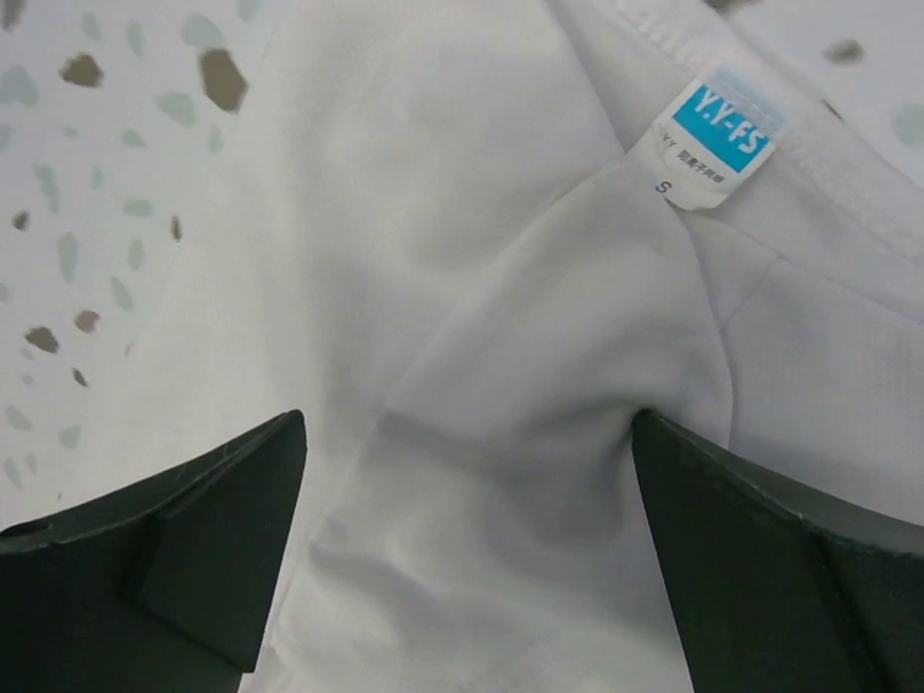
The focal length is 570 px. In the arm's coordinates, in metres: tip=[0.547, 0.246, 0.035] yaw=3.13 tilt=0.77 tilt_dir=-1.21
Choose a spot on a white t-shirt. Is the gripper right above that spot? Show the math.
White t-shirt: pixel (435, 263)
Spot straight below the gripper: (477, 416)
Gap right in the picture ≈ -0.014 m
Gap up in the picture ≈ 0.041 m
Picture right, in the arm's axes = (cos(yaw), sin(yaw)) = (cos(3.13), sin(3.13)) = (-1.000, 0.012)
Picture up, in the arm's axes = (-sin(yaw), cos(yaw)) = (-0.012, -1.000)
Move = gap right * picture right + gap up * picture up = -0.014 * (-1.000, 0.012) + 0.041 * (-0.012, -1.000) = (0.014, -0.041) m
New position = tip + move = (0.547, 0.246) + (0.014, -0.041) = (0.561, 0.205) m
Length of the move = sqrt(0.014^2 + (-0.041)^2) = 0.043 m
Lined up (within 0.02 m)? 0.043 >= 0.02, so no
